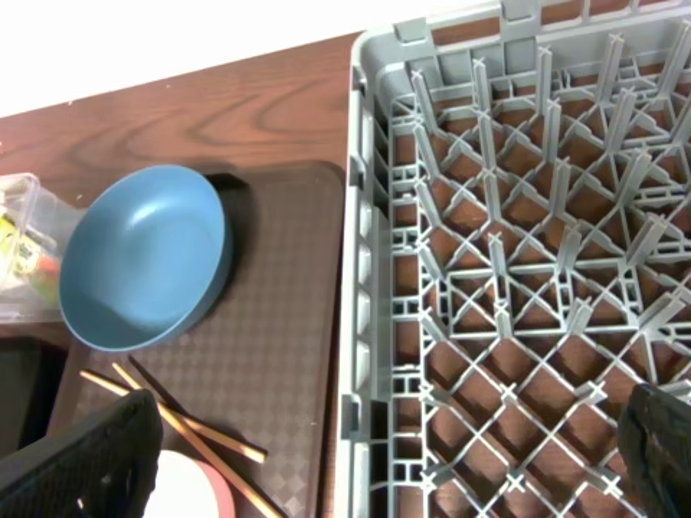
Which is the closer of the two, pixel <287, 161> or pixel <615, 23>? -> The nearer one is pixel <615, 23>.
How much distance lies between pixel <550, 394> and pixel <327, 53>, point to point? -> I'd say 456 mm.
Report the depth difference of pixel <327, 53> with respect to pixel <323, 403>. -> Approximately 151 mm.
For pixel <510, 65> and pixel <637, 210>, how much farther from the camera is the first? -> Roughly 76 mm.
What depth does the camera see pixel <550, 394> at? -> Maybe 353 mm.
How far is pixel <510, 65> away from pixel <637, 210>? -> Looks like 186 mm.
